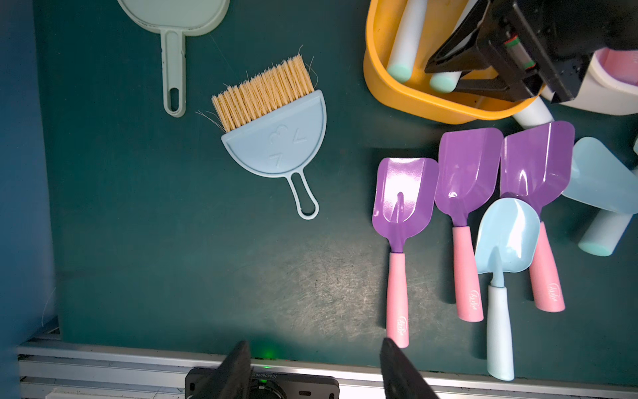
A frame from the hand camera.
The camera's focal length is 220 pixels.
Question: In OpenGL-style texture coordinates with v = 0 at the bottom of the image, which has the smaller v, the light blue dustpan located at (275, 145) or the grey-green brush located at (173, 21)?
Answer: The light blue dustpan.

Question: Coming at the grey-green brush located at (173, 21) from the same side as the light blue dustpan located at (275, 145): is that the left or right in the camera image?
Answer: Right.

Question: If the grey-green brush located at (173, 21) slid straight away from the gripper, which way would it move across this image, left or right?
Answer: Left.

